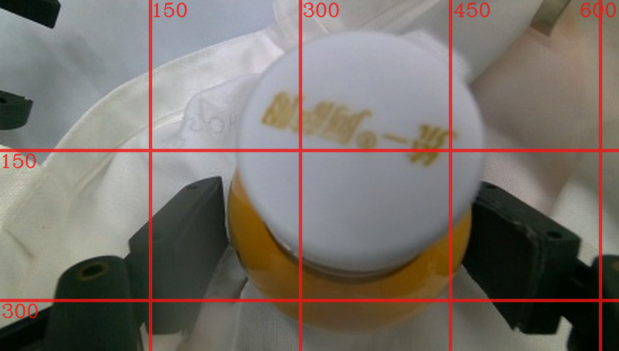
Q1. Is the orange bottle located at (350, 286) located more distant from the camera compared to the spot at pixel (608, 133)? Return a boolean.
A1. False

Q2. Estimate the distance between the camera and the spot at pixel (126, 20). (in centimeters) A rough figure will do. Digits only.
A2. 26

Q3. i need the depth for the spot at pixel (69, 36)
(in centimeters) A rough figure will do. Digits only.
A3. 26

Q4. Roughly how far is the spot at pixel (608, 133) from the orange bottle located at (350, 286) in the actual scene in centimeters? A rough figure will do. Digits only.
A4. 13

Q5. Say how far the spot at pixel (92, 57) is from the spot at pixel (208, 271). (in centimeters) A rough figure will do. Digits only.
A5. 25

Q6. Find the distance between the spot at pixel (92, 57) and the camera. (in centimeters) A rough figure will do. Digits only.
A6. 25

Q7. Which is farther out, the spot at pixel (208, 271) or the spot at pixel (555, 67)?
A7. spot at pixel (555, 67)

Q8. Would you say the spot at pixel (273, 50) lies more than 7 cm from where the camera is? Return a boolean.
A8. True

